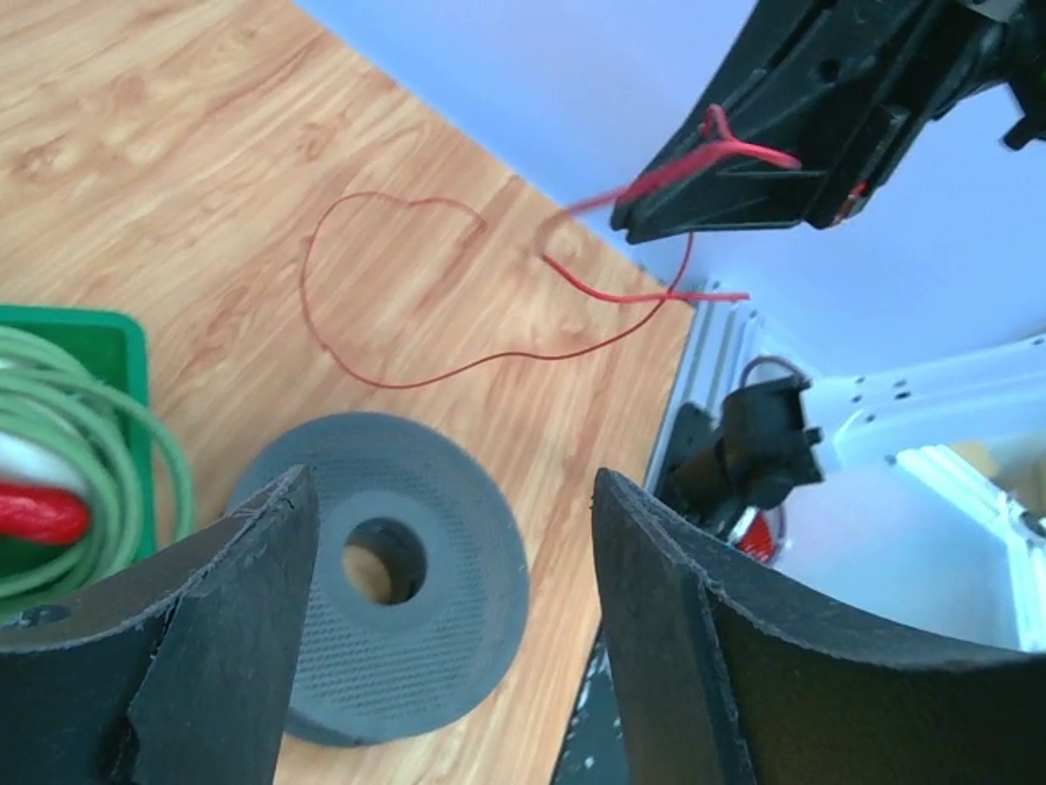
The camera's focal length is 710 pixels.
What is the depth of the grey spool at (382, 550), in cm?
42.7
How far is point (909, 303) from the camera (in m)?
0.781
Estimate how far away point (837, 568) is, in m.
0.713
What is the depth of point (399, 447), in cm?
46.9
